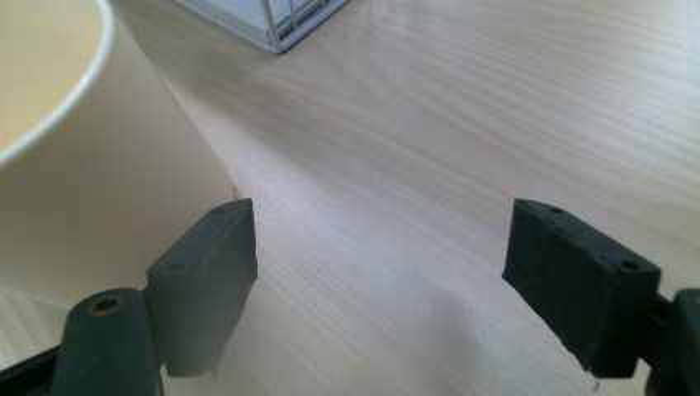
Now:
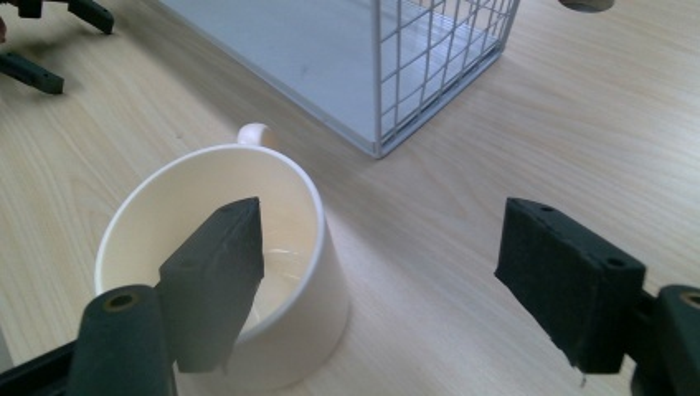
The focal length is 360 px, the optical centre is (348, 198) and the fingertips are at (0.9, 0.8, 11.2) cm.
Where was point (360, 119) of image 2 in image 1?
[253, 9]
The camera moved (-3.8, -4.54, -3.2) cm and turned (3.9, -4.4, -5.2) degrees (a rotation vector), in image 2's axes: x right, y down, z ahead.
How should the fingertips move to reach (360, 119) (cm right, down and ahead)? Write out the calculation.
Same point in image 1: (253, 9)
Lens distortion: small
With the camera's turn undone = (253, 9) rotated by (-3.9, 4.4, 5.2) degrees = (300, 36)
Parallax in y = 36 − 119 = -83 px
Pixels from centre = 36 − 198 = -162 px
Depth = (focal length × move down − pixels from centre × move ahead) ÷ parallax = (360 × (-4.54) − (-162) × (-3.2)) ÷ (-83) = (-1634.4 − 518.4) ÷ (-83) = -2152.8 ÷ (-83) = 25.9 cm
Right of the camera = (x − centre x) × depth ÷ focal length = (360 − 348) × 25.9 ÷ 360 = 0.9 cm
Down from the camera = (y − centre y) × depth ÷ focal length = (119 − 198) × 25.9 ÷ 360 = -5.7 cm
From the fingertips = (right, down, depth) − fingertips = (0.9, -5.7, 25.9) − (0.9, 0.8, 11.2) = (0.0, -6.5, 14.7) cm
Between the fingers? no
